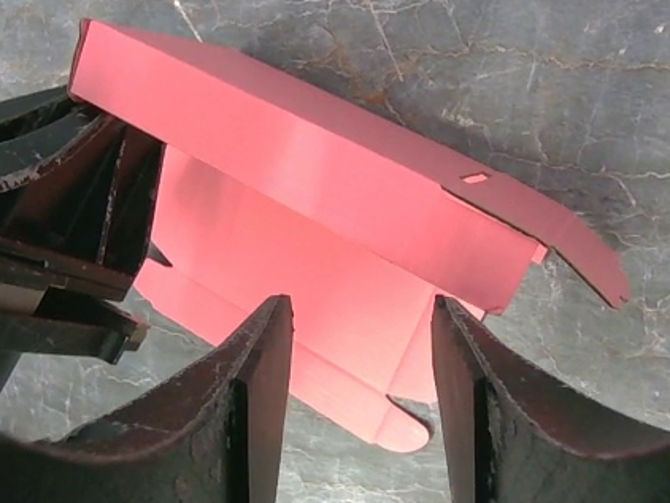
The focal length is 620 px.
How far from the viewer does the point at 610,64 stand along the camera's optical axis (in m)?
0.202

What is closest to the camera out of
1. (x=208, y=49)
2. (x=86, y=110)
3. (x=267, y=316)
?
(x=267, y=316)

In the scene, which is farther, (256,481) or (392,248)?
(392,248)

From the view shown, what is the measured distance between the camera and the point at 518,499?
0.069 meters

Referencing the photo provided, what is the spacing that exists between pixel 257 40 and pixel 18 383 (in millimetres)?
252

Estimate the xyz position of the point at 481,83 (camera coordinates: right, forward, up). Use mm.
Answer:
(54, 223, 62)

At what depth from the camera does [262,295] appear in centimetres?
28.1

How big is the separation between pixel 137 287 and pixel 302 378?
9.8 cm

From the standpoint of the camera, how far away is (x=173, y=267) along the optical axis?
0.988ft

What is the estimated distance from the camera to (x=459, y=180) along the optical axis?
0.173 meters

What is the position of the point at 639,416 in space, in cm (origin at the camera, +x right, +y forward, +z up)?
(10.9, 21.7, -5.9)

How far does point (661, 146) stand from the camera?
0.654 feet

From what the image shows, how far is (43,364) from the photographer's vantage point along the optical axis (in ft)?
1.185

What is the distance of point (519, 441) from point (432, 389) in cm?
18.6

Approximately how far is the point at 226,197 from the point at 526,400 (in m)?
0.215

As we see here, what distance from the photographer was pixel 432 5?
8.91 inches

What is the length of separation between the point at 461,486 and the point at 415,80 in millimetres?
164

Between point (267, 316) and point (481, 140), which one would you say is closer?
point (267, 316)

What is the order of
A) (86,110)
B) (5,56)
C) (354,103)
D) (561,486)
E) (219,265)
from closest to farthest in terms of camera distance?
(561,486)
(86,110)
(354,103)
(219,265)
(5,56)

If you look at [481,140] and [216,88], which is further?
[481,140]

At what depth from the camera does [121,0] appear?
0.961 ft

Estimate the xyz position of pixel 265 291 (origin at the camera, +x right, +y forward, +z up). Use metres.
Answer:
(-0.030, 0.280, -0.018)

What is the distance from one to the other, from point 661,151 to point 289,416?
0.190 meters
